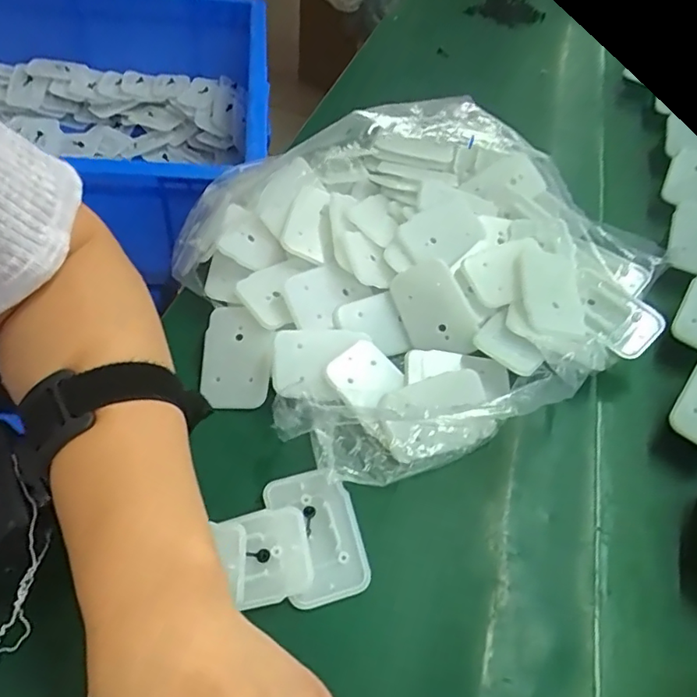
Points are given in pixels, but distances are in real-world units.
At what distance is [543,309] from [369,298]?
0.374ft

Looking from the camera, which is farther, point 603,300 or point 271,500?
point 603,300

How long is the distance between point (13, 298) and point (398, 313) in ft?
0.724

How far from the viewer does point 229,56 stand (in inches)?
25.93

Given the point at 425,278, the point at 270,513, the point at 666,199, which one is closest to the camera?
the point at 270,513

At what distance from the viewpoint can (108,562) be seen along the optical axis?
207mm

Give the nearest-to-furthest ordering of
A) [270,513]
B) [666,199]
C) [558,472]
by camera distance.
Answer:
[270,513], [558,472], [666,199]

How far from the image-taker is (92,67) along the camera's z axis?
2.248ft

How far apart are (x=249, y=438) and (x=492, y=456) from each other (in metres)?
0.143

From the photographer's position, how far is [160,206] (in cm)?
48.2

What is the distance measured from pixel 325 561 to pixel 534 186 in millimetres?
312

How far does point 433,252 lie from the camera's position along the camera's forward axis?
14.98 inches

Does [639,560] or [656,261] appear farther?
[656,261]

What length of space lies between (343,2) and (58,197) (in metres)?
0.995

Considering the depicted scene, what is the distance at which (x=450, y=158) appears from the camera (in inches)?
17.21

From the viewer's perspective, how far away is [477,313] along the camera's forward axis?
14.21 inches

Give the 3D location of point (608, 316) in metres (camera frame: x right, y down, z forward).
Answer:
(0.173, -0.022, 0.365)

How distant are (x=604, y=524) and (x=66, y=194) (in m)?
0.329

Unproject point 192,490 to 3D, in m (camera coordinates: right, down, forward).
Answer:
(-0.069, 0.063, 0.243)

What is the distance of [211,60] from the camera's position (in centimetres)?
67.8

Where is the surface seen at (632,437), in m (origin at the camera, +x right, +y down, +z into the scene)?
(0.180, 0.056, 0.346)

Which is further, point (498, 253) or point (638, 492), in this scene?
point (498, 253)

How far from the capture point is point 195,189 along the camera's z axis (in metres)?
0.459
